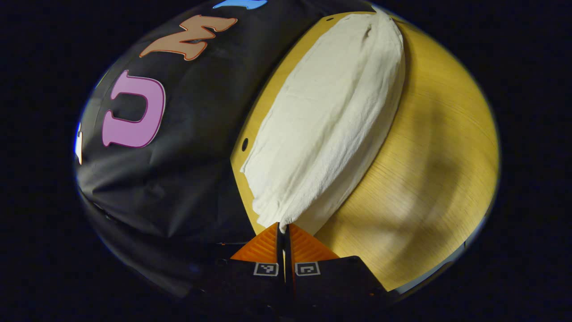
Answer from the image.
closer one (the black cloth wall at (178, 157), the spot at pixel (242, 213))	black cloth wall at (178, 157)
farther target (the spot at pixel (337, 243), the spot at pixel (250, 255))	spot at pixel (337, 243)
the spot at pixel (301, 81) z distance from camera (mm)	299
camera-to-spot at pixel (218, 230) distance (mm)	600
the spot at pixel (268, 103) distance to camera (mm)	460
the black cloth wall at (178, 157)–the spot at pixel (242, 213) distance (mm)	462
estimated 3D distance, the spot at pixel (218, 230) to the spot at pixel (337, 243) (mm)	662
the spot at pixel (208, 129) depth (mm)	451
